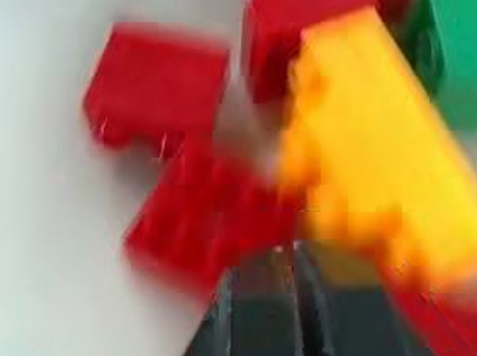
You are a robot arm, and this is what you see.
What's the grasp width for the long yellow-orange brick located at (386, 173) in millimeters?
30 millimetres

